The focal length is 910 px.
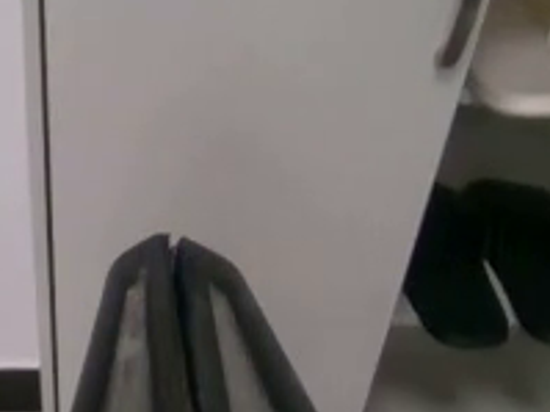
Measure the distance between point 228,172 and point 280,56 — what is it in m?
0.074

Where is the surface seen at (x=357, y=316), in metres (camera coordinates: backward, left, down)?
(-0.624, -0.052, 0.075)

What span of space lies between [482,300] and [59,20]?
16.86 inches

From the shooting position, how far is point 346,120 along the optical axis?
52.4 cm

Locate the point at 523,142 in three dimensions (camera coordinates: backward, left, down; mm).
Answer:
(-881, -215, -54)

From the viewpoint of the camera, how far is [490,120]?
33.73 inches

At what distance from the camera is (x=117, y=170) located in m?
0.506

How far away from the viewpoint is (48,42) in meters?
0.449

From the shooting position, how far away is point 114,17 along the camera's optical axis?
17.83 inches

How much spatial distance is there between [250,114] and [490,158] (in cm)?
42.9

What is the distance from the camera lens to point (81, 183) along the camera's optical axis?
507 mm

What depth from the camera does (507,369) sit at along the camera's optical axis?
0.977 meters

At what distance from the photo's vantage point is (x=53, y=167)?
19.37 inches

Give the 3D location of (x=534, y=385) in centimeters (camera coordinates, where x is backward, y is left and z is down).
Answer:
(-93.8, -24.8, 17.8)

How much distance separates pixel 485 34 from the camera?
63.0 centimetres

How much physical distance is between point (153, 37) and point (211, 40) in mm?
30
